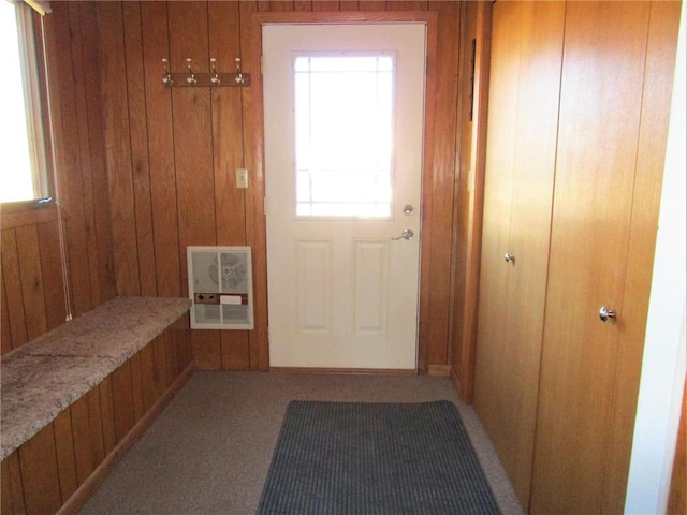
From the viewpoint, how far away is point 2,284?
1975mm

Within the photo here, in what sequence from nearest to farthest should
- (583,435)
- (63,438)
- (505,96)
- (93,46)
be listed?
1. (583,435)
2. (63,438)
3. (505,96)
4. (93,46)

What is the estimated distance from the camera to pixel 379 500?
1.91 metres

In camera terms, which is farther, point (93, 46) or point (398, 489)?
point (93, 46)

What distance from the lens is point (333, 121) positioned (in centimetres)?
284

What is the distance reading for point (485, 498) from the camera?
6.29ft

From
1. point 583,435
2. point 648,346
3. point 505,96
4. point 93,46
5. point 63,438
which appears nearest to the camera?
point 648,346

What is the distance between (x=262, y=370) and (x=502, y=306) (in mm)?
1634

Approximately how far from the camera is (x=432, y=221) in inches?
115

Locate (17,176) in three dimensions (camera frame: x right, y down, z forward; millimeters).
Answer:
(-1429, -355, 2150)

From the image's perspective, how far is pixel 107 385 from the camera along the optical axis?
6.84ft

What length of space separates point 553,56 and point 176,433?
228cm

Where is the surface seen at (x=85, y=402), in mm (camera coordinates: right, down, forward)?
(-1011, 570, 1920)

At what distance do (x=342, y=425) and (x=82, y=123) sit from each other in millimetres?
2108

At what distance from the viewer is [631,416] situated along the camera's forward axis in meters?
1.12

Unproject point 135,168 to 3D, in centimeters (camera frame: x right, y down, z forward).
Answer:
(-124, -53, 292)

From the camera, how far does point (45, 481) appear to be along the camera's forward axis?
1.68 metres

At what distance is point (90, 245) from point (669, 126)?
268 cm

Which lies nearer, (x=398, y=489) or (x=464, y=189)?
(x=398, y=489)

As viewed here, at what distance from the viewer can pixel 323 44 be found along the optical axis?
9.12 ft

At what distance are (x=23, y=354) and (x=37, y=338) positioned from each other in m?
0.18

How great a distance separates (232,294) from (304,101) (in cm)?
123

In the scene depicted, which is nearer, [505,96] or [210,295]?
[505,96]
